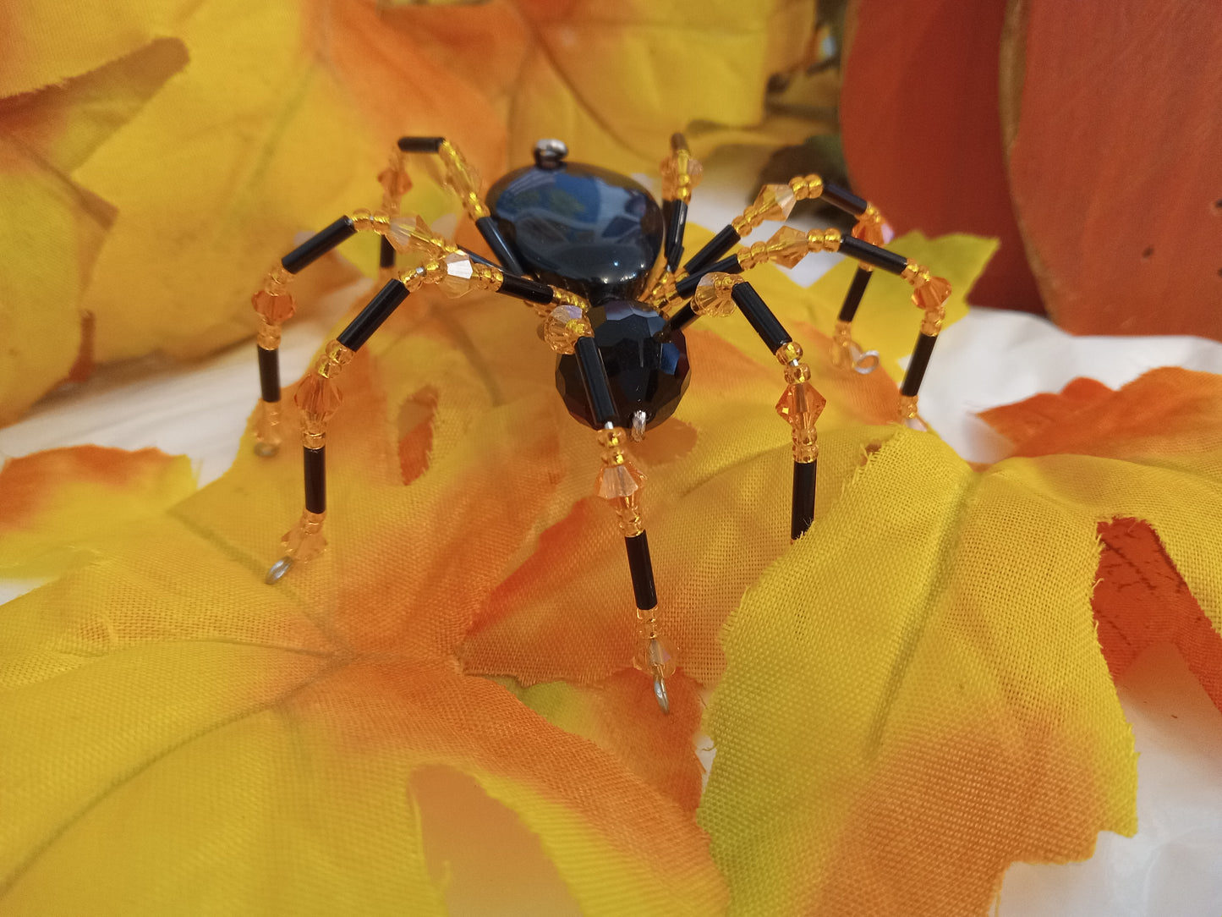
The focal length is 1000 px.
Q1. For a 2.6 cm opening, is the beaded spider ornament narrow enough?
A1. no

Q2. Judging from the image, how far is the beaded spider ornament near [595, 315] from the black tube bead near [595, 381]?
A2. 0.9 cm

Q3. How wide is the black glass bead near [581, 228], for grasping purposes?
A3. 1.3 cm

